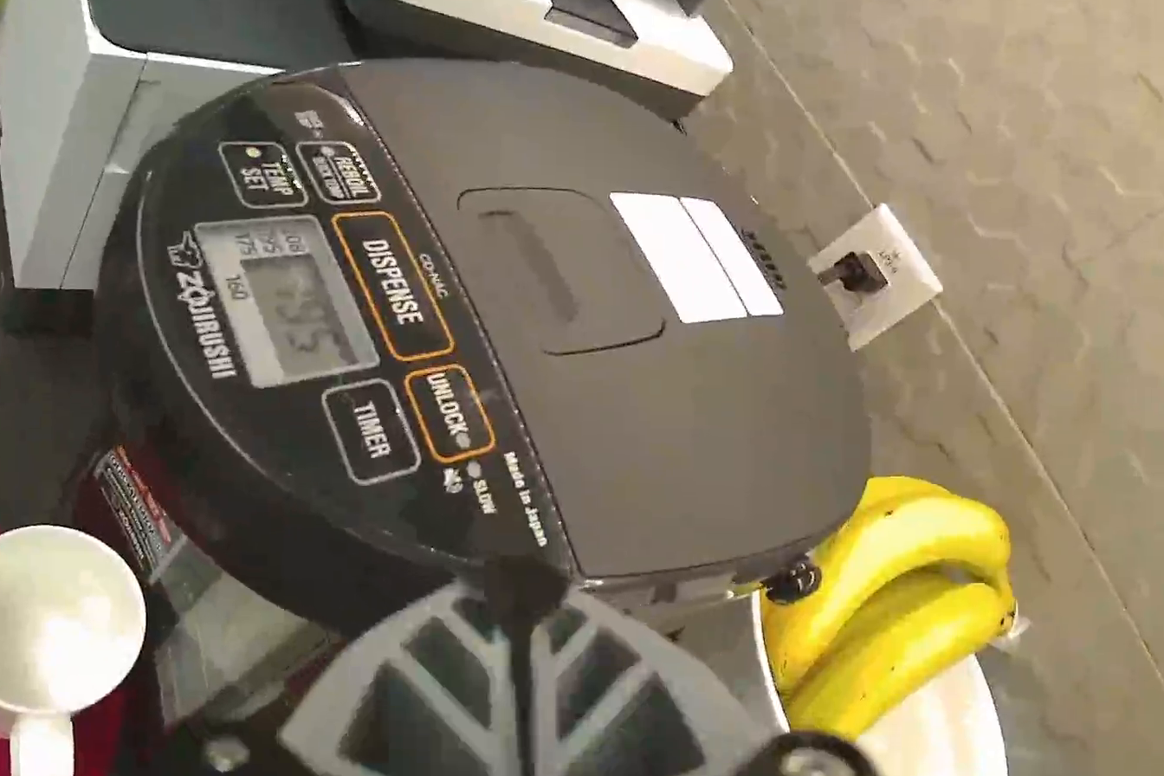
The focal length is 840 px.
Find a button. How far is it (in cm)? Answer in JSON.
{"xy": [393, 285], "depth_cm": 20.8}
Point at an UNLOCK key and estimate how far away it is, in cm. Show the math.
Position in the image: (447, 417)
Endpoints: (433, 367), (467, 459)
Size in pixels = sqrt((467 - 433)**2 + (459 - 367)**2) = 98 px
Physical size ~ 2.3 cm
Depth = focal length * physical size / size in pixels = 840 * 2.3 / 98 = 19.7 cm
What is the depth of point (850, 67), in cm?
59.3
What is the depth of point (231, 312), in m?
0.182
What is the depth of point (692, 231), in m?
0.297
